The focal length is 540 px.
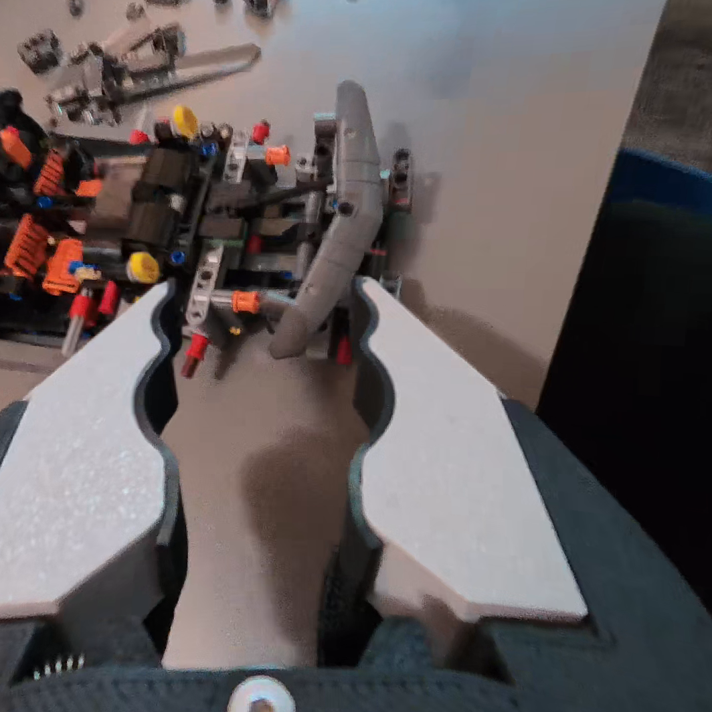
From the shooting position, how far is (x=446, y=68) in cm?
25.0

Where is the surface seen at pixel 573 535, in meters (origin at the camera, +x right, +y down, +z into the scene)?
(0.027, 0.023, 0.076)

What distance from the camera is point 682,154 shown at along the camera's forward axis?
1139 millimetres

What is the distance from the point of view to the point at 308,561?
176 millimetres

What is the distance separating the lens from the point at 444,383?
0.100 meters

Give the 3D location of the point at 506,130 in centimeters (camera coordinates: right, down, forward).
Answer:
(5.9, -9.4, 23.5)

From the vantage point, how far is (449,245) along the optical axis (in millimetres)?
216

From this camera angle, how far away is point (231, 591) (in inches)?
6.83

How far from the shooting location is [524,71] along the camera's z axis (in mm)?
246

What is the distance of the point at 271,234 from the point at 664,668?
0.173 metres

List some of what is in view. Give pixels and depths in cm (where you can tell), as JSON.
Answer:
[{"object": "long brick-built car chassis", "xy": [75, 226]}, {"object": "curved grey panel", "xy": [346, 226], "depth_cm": 17.5}]

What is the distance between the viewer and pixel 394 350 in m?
0.107

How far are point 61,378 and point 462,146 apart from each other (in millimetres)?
195

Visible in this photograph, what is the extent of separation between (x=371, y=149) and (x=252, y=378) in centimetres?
9.2
